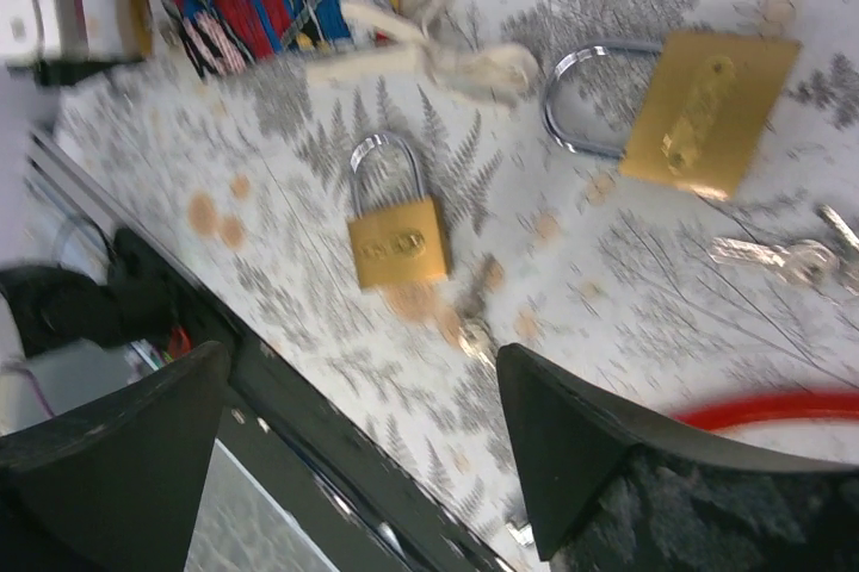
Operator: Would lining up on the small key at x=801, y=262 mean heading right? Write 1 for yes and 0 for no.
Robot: 1
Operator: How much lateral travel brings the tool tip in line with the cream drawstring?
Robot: 6.8 centimeters right
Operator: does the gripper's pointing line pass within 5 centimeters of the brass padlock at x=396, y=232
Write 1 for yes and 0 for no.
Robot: 0
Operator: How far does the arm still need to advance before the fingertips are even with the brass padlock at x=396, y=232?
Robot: Approximately 15.5 centimeters
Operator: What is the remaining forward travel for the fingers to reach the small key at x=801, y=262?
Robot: Approximately 7.3 centimeters
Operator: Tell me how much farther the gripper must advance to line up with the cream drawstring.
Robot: Approximately 19.7 centimeters
